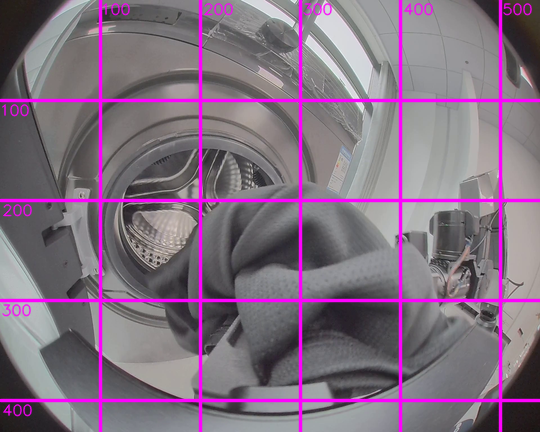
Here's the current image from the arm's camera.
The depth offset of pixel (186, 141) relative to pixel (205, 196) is -0.314 m.
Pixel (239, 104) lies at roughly 0.158 m from the camera.
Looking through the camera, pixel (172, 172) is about 0.370 m away.
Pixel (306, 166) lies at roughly 0.261 m from the camera.
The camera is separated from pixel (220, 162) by 0.450 m.
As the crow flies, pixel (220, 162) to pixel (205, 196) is 0.121 m.
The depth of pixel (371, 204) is 2.004 m.
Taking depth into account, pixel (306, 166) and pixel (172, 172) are 0.370 m apart.
